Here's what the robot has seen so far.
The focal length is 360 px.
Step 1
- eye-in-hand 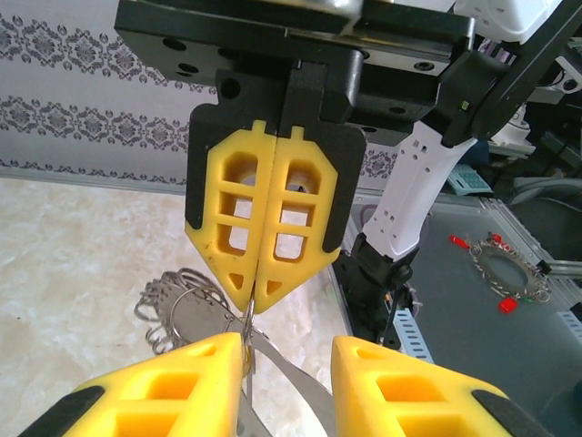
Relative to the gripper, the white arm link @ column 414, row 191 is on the right.
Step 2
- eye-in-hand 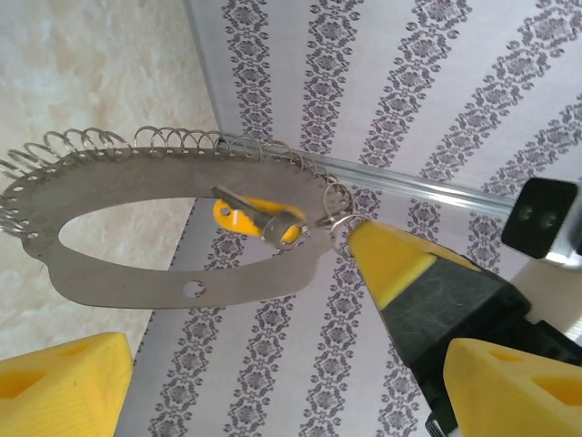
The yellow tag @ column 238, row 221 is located 10.7cm from the end effector's fingertips.
